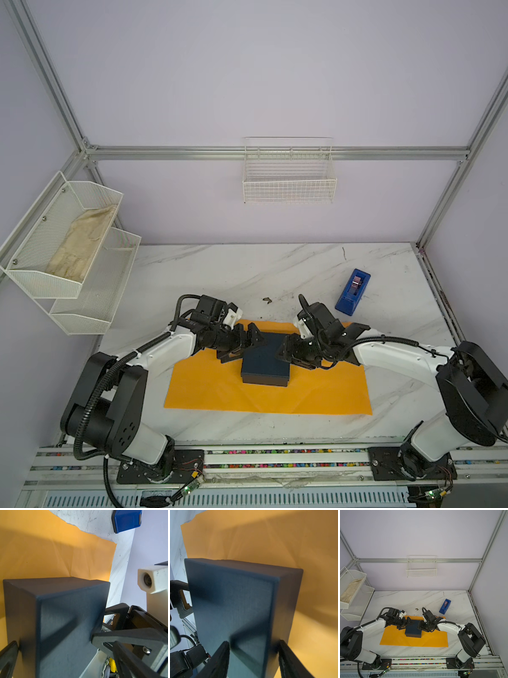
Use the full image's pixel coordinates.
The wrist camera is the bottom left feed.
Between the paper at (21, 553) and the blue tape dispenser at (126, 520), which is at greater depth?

blue tape dispenser

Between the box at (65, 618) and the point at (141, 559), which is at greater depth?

point at (141, 559)

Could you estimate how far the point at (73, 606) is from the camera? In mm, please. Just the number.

93

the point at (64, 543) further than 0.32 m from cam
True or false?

false

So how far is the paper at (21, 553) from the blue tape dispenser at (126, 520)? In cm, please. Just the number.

29.7

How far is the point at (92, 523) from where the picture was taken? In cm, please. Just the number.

21.4

